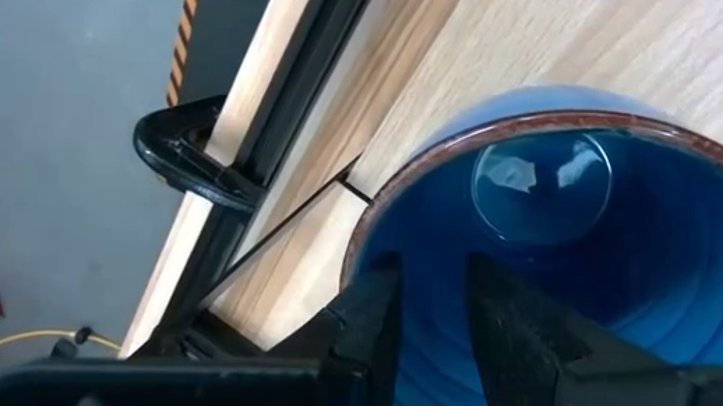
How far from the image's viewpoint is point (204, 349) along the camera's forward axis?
0.304 metres

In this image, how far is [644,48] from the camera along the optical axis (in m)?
0.143

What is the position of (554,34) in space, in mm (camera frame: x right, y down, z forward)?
(68, -59, 151)

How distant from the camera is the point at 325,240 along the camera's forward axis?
264 millimetres

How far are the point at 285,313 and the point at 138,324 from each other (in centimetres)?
11.7

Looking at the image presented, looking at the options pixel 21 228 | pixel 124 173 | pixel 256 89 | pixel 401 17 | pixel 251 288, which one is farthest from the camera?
pixel 21 228

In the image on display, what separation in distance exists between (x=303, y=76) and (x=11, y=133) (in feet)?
5.649

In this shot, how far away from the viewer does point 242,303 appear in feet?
0.995

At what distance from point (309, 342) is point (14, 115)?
5.987ft

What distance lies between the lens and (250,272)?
29.2 centimetres

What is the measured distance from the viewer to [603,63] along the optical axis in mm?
149

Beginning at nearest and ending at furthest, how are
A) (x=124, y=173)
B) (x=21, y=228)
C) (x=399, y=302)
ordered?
(x=399, y=302), (x=124, y=173), (x=21, y=228)

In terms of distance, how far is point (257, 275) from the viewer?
0.291 m

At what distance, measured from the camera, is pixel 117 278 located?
1.607 m

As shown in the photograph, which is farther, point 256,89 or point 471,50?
point 256,89

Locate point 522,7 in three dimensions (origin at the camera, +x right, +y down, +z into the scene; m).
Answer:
(0.056, -0.068, 0.152)

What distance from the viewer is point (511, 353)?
0.073 m

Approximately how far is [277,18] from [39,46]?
1.503 metres

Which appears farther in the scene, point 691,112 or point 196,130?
point 196,130

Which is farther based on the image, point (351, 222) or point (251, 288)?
point (251, 288)

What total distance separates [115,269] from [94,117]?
521 mm

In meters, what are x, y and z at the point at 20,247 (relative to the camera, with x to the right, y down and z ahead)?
(-1.221, 0.160, 1.717)

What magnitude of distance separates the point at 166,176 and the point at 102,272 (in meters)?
1.609
